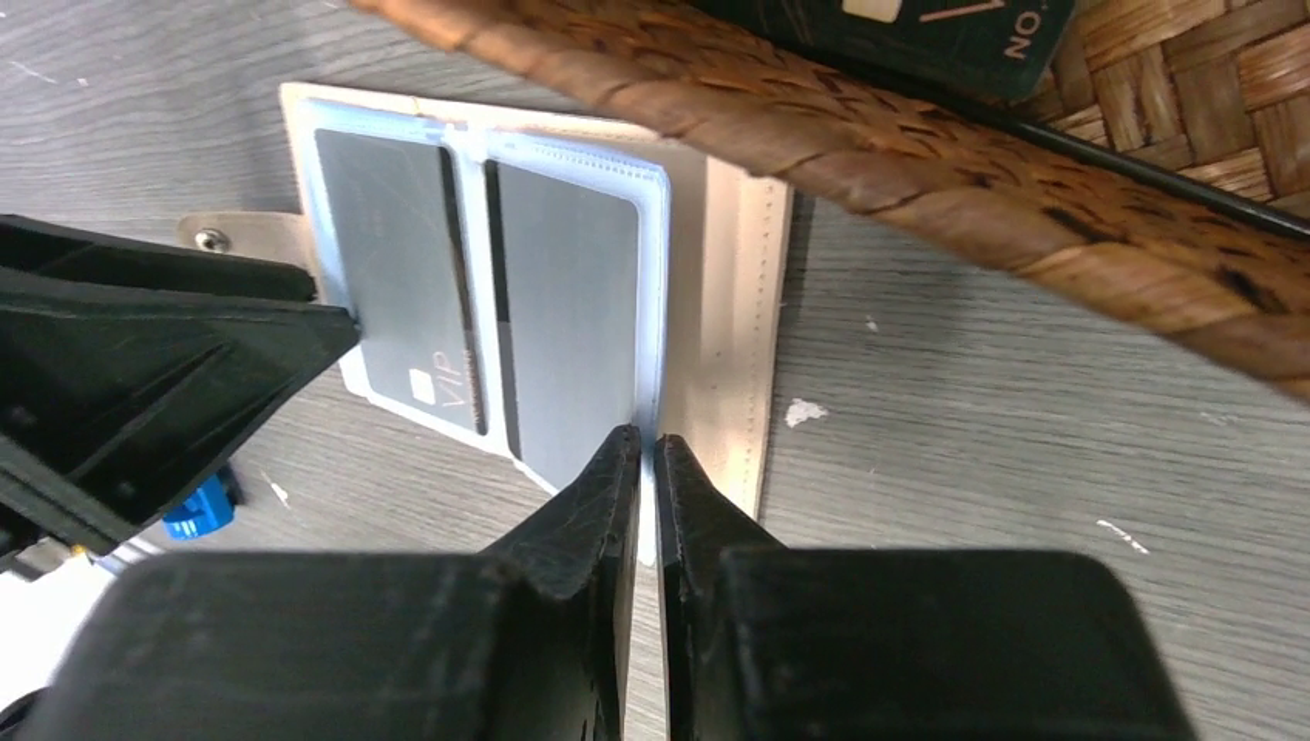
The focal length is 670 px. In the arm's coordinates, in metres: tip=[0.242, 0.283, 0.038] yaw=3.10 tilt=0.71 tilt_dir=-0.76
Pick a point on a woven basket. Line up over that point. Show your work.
Woven basket: at (1181, 270)
Spot straight below the gripper: (683, 418)
Offset right in the picture ~ 0.078 m
Offset up in the picture ~ 0.065 m
Picture right, in the arm's axes = (cos(yaw), sin(yaw)) = (cos(3.10), sin(3.10)) = (-0.999, 0.042)
Picture up, in the arm's axes = (-sin(yaw), cos(yaw)) = (-0.042, -0.999)
Move = offset right * picture right + offset up * picture up = 0.078 * (-0.999, 0.042) + 0.065 * (-0.042, -0.999) = (-0.081, -0.062) m
New position = tip + move = (0.242, 0.283) + (-0.081, -0.062) = (0.161, 0.221) m
Distance to move = sqrt((-0.081)**2 + (-0.062)**2) = 0.102 m
Lined up to begin with (within 0.02 m)? 0.102 >= 0.02, so no
